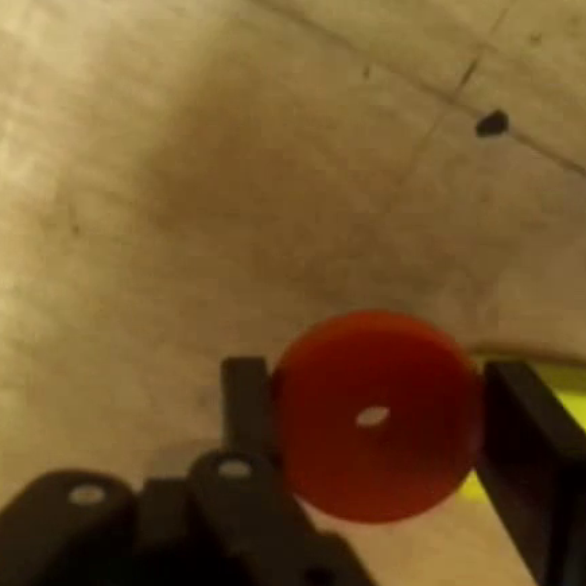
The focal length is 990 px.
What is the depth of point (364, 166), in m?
0.20
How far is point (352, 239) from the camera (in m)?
0.20
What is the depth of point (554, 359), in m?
0.21
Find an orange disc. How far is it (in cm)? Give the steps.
Pixel: (379, 391)
Edges: (377, 311), (377, 522)
Span in the image = 522 - 311 = 211 px
Actual span ~ 3.7 cm
Depth = focal length * actual span / span in the image = 990 * 3.7 / 211 = 17.4 cm
